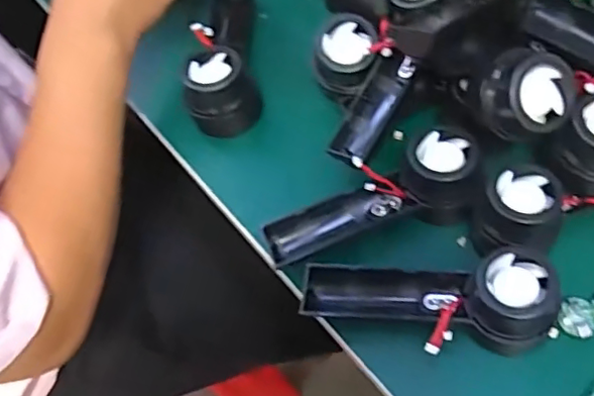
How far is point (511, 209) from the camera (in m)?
0.38
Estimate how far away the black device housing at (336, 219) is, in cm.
42.4
